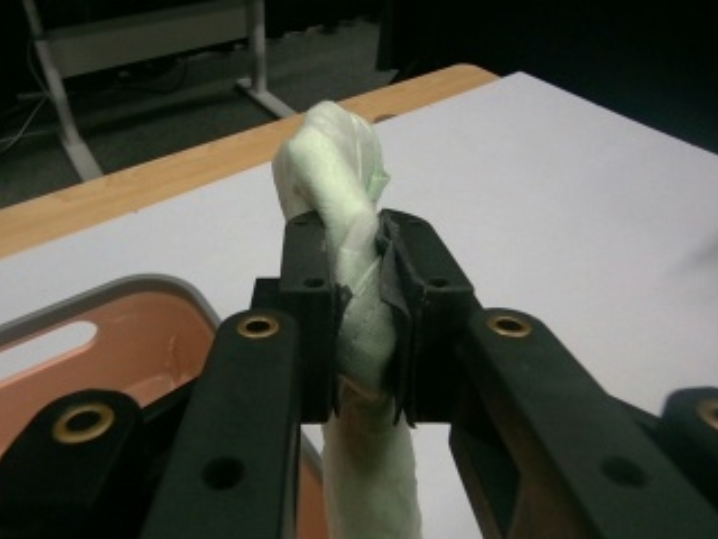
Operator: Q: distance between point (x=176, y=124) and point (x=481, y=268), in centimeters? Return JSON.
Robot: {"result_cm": 173}
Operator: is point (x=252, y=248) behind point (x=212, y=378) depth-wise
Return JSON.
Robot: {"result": true}
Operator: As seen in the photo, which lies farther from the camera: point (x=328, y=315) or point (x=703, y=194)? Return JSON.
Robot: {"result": "point (x=703, y=194)"}
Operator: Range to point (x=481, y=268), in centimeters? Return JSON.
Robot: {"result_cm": 44}
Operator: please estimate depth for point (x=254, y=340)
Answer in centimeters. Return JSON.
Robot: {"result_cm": 7}
